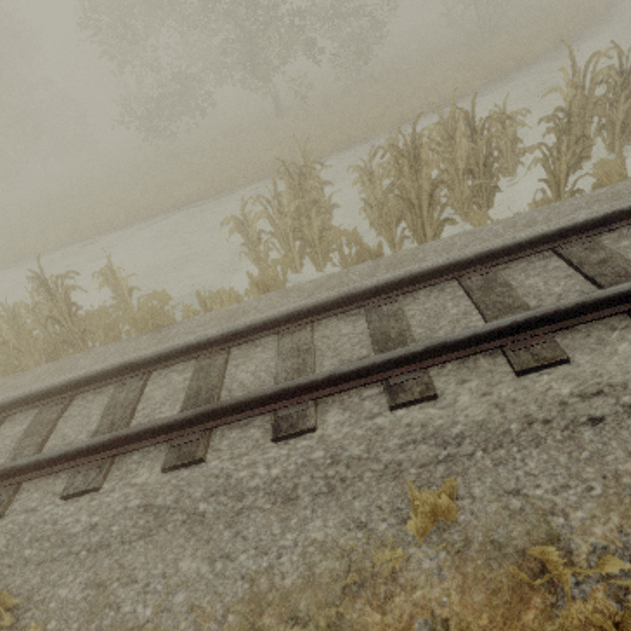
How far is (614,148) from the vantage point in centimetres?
1004

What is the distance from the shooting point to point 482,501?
11.2 ft

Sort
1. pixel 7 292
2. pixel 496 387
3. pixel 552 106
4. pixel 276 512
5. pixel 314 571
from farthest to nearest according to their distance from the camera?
pixel 7 292, pixel 552 106, pixel 496 387, pixel 276 512, pixel 314 571

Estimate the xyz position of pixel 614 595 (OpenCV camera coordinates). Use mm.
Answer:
(1613, 1510, 2805)

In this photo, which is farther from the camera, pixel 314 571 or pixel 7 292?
pixel 7 292

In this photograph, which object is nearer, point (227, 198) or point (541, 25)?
point (227, 198)

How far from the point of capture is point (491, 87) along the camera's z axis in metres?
19.5

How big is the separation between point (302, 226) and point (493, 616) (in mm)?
7433

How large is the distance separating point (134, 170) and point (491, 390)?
27.4 metres

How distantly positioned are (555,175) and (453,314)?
4.04m

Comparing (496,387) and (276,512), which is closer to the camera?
(276,512)

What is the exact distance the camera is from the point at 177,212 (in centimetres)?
1886

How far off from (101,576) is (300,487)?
1636 mm

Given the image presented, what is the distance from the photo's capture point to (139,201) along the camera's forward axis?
20.3 metres

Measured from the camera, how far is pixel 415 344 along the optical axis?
5040 mm

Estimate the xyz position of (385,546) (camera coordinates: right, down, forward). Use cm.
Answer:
(45, 148, 334)

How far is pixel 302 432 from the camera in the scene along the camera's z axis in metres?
4.40

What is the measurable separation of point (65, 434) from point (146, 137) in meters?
21.4

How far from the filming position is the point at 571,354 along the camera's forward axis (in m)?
4.28

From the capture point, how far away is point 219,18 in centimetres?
2107

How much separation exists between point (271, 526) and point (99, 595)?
4.38 ft

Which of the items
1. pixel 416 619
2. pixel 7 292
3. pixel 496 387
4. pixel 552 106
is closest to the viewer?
pixel 416 619
